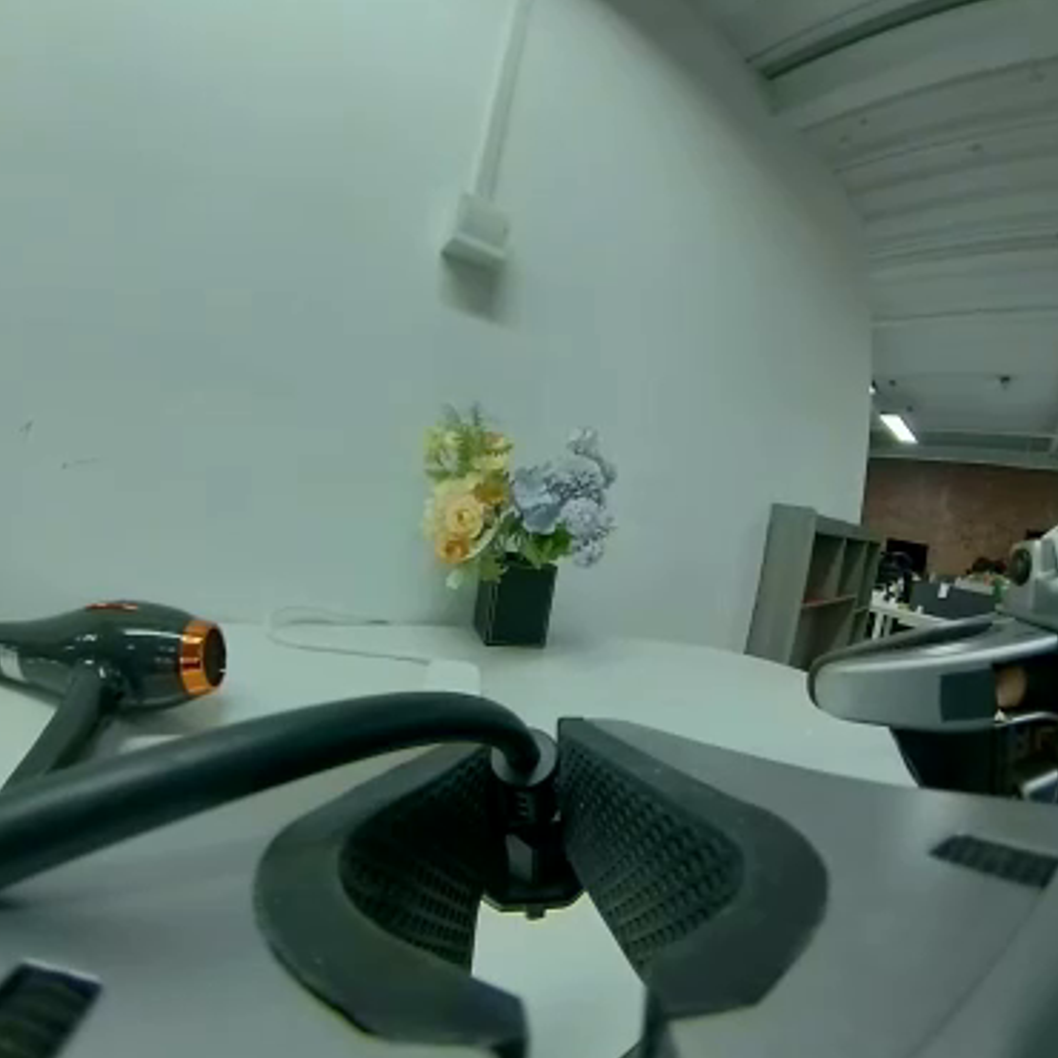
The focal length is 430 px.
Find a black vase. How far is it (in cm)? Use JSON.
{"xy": [516, 601], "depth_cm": 59.1}
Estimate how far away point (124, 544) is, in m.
0.421
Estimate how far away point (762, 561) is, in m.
1.210
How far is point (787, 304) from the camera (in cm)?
117.2
